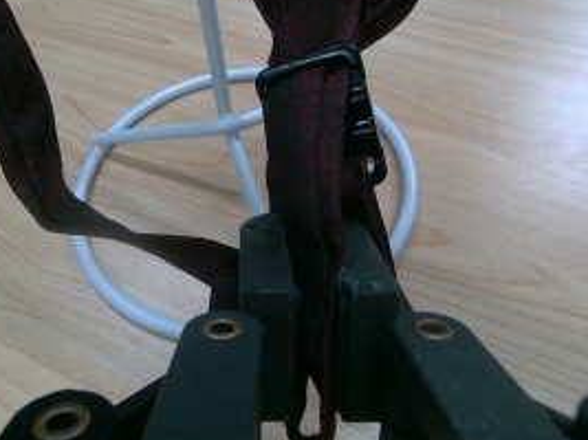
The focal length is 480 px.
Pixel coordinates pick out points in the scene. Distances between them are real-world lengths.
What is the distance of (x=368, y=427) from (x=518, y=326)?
5.9 centimetres

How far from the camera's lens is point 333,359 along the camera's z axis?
0.271ft

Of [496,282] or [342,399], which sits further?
[496,282]

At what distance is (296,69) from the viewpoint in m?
0.082

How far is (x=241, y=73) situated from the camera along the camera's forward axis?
0.227 metres

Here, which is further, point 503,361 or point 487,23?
point 487,23

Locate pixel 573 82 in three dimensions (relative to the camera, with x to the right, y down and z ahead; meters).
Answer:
(0.122, -0.060, 0.219)

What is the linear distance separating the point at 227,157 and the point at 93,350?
9.3 centimetres

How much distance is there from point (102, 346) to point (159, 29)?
17.9cm

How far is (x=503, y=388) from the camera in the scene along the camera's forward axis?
0.061 meters

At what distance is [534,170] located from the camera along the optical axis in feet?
0.628

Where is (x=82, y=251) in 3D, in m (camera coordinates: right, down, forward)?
(-0.078, 0.012, 0.171)

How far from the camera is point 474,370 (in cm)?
6.4

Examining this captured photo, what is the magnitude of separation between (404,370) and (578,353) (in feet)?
0.360

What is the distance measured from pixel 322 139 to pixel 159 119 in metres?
0.153

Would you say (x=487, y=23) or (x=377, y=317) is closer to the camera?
(x=377, y=317)

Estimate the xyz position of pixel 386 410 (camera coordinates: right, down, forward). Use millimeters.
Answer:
(15, 31, 77)

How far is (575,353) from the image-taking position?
0.493 ft

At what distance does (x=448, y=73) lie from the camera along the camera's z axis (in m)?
0.225

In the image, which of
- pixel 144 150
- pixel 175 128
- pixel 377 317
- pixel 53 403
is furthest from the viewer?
pixel 144 150

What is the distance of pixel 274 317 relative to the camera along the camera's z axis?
0.249 feet

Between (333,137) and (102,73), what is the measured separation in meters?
0.196

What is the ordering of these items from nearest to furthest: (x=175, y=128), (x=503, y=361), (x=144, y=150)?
(x=503, y=361)
(x=175, y=128)
(x=144, y=150)
